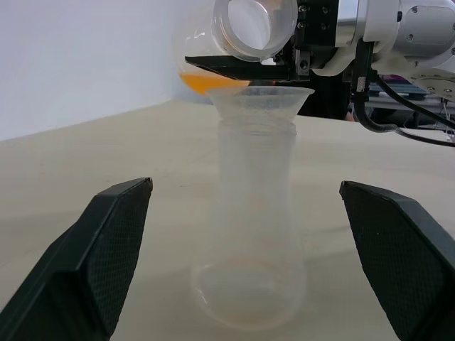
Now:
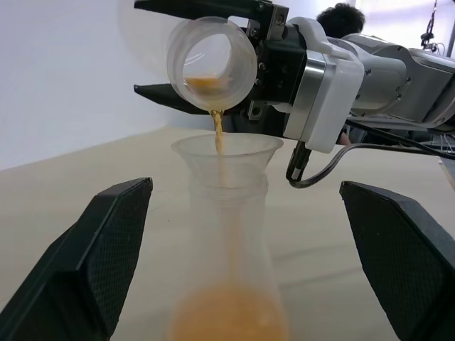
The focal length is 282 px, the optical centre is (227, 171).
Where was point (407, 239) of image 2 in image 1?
on the gripper
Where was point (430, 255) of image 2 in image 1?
on the gripper
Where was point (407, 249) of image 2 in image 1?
on the gripper
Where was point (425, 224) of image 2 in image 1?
on the gripper
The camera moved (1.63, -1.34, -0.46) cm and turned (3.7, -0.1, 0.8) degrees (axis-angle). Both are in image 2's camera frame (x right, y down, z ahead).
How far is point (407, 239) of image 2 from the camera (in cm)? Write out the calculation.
Match in image 1: it moves with the camera, so can't triangulate
Depth ≈ 6.6 cm
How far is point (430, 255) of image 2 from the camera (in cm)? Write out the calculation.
Match in image 1: it moves with the camera, so can't triangulate
Depth ≈ 6.0 cm
